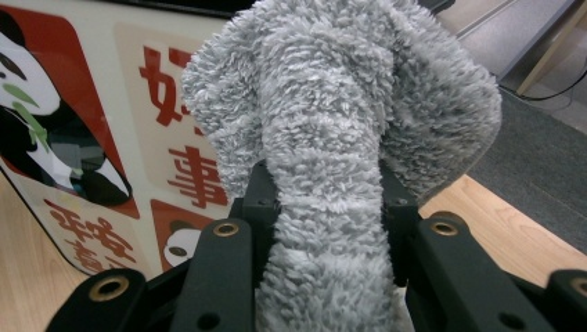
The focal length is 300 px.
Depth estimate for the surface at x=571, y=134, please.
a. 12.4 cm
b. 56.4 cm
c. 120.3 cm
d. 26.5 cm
c
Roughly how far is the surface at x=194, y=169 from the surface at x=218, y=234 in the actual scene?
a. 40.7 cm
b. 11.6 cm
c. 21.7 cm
b
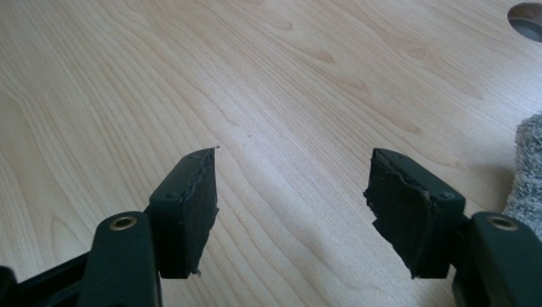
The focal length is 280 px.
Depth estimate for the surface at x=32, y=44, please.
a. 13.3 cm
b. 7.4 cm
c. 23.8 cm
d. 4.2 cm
c
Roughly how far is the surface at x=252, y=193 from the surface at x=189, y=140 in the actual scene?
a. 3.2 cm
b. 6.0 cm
b
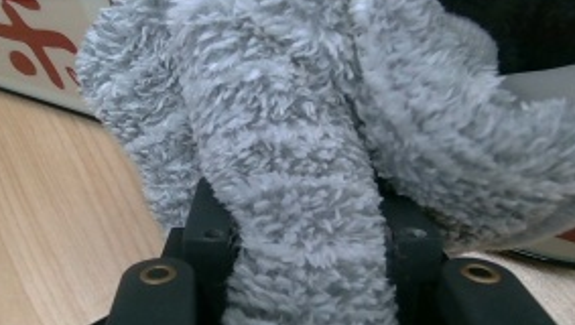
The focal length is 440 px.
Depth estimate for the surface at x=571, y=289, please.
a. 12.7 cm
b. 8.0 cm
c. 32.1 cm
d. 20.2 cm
a
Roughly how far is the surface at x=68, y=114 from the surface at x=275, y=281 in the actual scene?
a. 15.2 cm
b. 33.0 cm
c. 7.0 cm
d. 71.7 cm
a
